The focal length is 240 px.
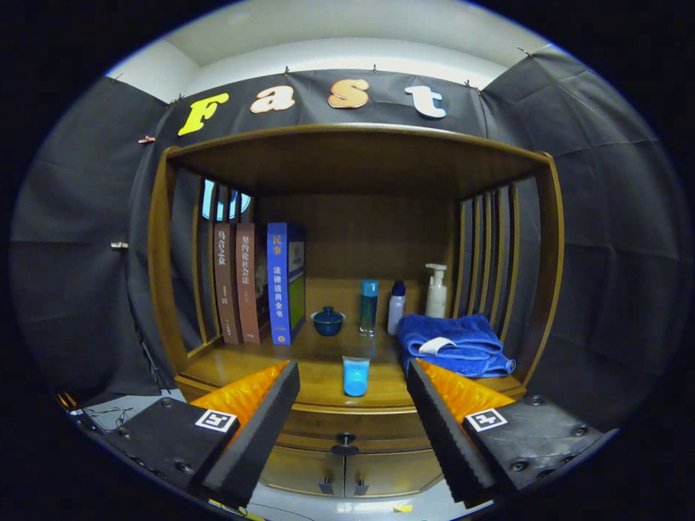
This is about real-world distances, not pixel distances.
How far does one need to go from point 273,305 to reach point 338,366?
0.179 metres

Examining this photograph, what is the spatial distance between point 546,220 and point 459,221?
321 mm

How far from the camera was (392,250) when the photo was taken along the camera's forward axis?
0.582 metres

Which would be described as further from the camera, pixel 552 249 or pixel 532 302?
pixel 532 302

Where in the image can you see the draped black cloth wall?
(610, 217)

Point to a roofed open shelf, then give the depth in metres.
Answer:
(357, 155), 0.310 metres

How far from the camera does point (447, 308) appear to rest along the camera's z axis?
56.0 centimetres

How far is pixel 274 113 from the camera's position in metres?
0.852

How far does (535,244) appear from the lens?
0.696m

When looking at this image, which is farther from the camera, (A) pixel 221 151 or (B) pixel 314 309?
(B) pixel 314 309

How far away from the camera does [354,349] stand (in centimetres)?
42.5

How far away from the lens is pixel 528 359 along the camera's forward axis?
22.7 centimetres

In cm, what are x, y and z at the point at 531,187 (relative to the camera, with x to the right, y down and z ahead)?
(72.8, -35.0, 68.8)

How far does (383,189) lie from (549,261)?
380mm

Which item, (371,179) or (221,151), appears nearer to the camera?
(221,151)

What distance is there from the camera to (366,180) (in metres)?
0.437

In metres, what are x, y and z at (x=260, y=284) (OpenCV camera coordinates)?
(-0.173, 0.054, 0.444)

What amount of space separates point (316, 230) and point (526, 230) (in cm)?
79.2

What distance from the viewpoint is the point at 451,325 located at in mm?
376
